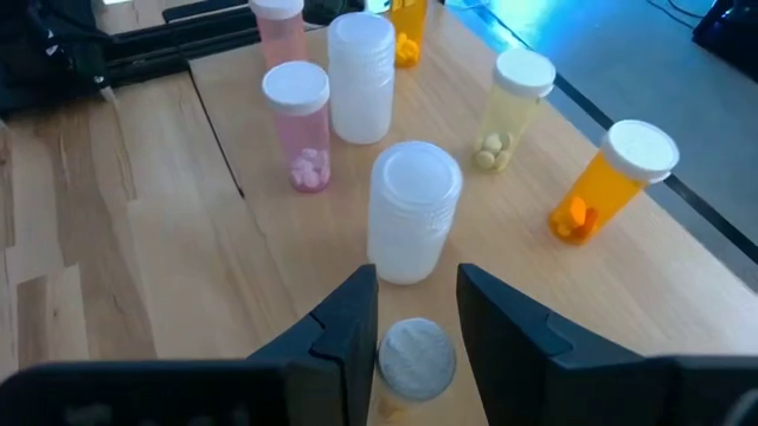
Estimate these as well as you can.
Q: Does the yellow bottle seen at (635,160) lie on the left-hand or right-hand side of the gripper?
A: right
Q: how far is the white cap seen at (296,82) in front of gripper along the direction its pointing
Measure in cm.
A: 6.6
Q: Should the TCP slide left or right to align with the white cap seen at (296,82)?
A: left
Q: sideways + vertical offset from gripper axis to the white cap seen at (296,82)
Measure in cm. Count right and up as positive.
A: -4.7, 5.1
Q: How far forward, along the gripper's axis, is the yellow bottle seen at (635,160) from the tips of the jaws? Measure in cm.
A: 4.5
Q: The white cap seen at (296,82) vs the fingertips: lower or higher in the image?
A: higher
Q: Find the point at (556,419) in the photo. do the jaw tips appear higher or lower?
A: higher
